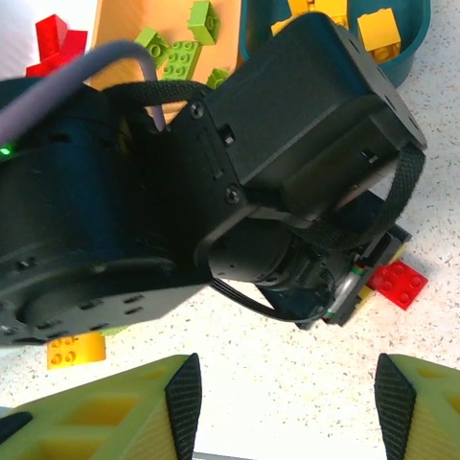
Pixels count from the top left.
If the photo were cut vertically halfway between the yellow-orange lego at (74,350) and the red lego at (399,285), would the red lego at (399,285) be on the right or left piece?
Right.
A vertical line starts at the photo's centre and slides sideways. To reach a side edge without ever crossing the yellow-orange lego at (74,350), which way should it slide, left or right?
Right.
